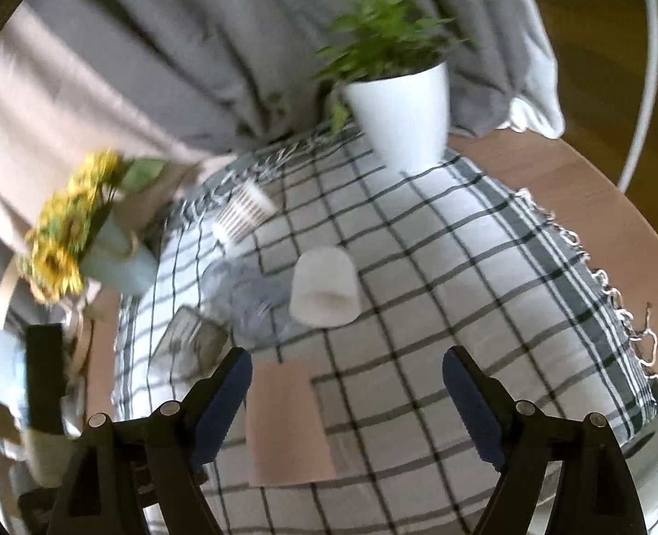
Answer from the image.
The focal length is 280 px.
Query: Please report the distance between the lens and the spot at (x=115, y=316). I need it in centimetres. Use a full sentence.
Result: From the viewpoint of this photo, the spot at (x=115, y=316) is 49.5 cm away.
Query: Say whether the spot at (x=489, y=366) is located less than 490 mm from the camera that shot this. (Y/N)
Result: Y.
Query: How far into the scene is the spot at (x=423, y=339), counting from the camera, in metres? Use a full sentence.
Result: Relative to the camera, the spot at (x=423, y=339) sits at a depth of 0.253 m.
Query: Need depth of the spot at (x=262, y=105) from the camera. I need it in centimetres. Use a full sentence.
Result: Relative to the camera, the spot at (x=262, y=105) sits at a depth of 44.1 cm.
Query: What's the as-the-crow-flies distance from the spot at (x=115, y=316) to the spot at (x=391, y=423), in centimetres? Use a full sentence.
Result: A straight line from the spot at (x=115, y=316) to the spot at (x=391, y=423) would be 60.1 cm long.
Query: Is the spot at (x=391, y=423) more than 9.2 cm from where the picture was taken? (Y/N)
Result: Y.
